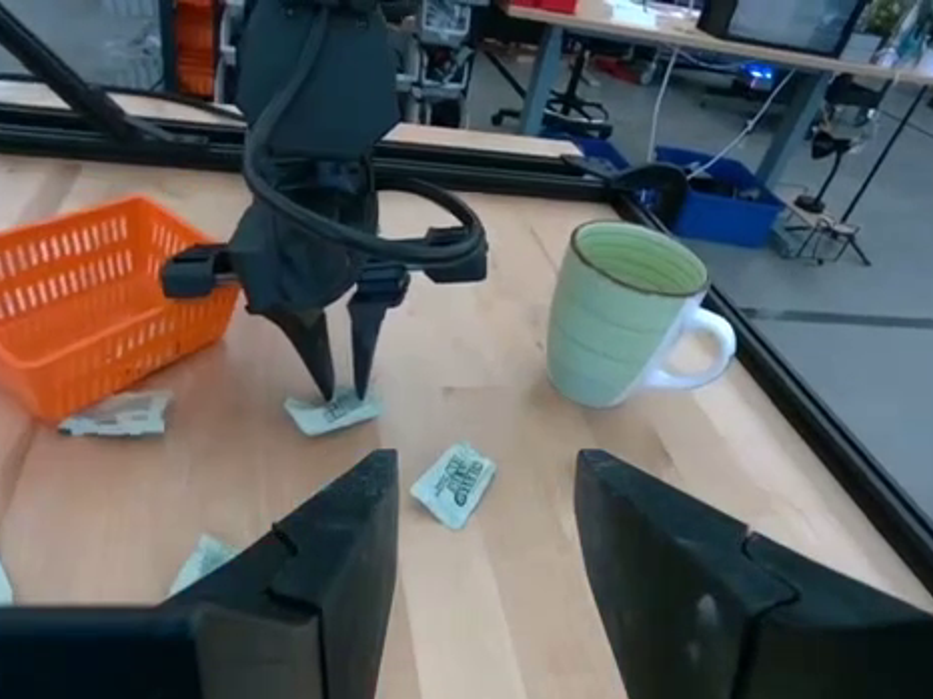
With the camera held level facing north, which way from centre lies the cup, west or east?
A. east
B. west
A
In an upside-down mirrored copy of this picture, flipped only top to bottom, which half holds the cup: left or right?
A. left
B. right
B
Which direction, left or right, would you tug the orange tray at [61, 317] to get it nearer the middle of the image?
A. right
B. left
A
